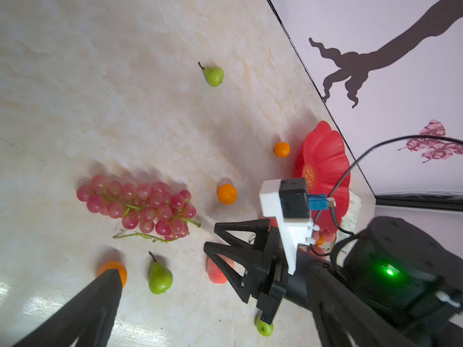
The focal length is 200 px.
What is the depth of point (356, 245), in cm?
19.7
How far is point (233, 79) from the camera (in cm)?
37.9
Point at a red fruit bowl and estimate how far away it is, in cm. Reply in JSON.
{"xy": [322, 161], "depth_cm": 55.4}
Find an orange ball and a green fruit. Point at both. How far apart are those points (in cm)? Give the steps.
Orange ball: at (282, 147), depth: about 42.1 cm
Green fruit: at (160, 278), depth: about 25.3 cm
Difference in the image plane: about 27.6 cm
Depth difference = 42.1 - 25.3 = 16.8 cm
Total distance = sqrt(difference in the image plane^2 + depth difference^2) = sqrt(27.6^2 + 16.8^2) = 32.3 cm
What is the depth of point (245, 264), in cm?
22.4
